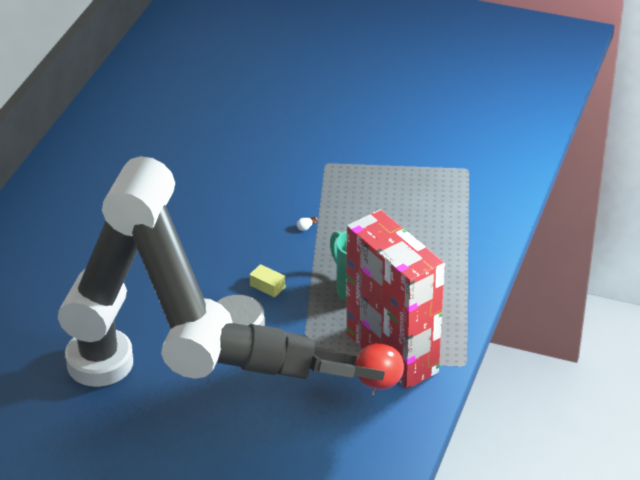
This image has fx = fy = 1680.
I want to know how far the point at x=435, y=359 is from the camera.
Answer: about 8 ft
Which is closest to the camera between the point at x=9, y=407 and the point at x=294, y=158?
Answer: the point at x=9, y=407
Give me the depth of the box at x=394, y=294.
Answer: about 8 ft
